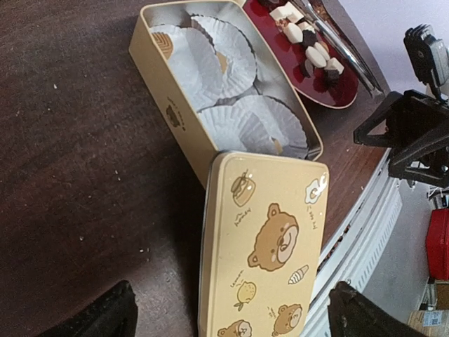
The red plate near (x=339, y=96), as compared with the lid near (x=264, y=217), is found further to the right in the image.
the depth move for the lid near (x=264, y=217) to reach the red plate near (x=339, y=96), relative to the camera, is farther
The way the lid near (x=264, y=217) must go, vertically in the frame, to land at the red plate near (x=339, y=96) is up.
